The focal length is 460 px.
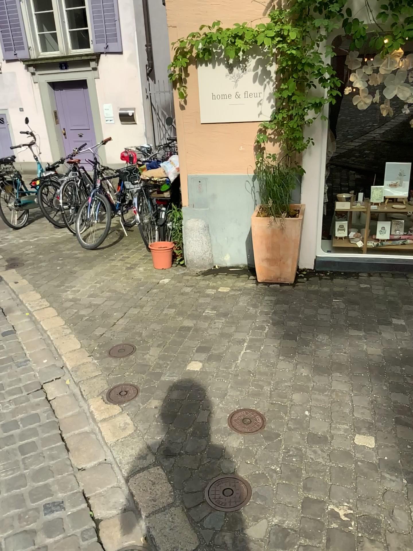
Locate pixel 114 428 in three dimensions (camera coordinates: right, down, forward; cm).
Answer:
(-45, 78, 225)

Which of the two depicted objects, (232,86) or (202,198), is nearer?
(232,86)

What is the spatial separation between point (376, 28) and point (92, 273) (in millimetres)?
3189

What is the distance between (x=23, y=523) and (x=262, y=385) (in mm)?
1311

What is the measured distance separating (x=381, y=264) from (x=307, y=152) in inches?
49.3

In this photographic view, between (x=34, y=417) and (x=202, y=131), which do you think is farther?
(x=202, y=131)

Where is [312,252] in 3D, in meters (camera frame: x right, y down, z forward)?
(0.99, -0.16, 4.28)

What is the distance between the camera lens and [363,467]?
1.95m

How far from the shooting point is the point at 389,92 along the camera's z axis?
12.1ft

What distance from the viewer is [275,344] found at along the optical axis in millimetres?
2975

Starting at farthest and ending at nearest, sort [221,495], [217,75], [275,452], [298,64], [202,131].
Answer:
[202,131] → [217,75] → [298,64] → [275,452] → [221,495]

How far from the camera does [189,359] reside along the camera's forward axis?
284cm

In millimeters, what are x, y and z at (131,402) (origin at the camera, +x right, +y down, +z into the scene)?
(-397, 710, 2445)

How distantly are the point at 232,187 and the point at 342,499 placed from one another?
9.64 feet

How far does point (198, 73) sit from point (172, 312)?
201cm

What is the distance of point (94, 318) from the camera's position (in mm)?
3488

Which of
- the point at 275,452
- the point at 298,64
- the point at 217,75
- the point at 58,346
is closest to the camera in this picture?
the point at 275,452

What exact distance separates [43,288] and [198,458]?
2697 millimetres

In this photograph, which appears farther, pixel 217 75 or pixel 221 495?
pixel 217 75

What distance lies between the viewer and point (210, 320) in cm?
336

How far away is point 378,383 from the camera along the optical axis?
2.53 m

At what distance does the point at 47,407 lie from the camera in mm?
2551

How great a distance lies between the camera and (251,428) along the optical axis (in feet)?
7.14
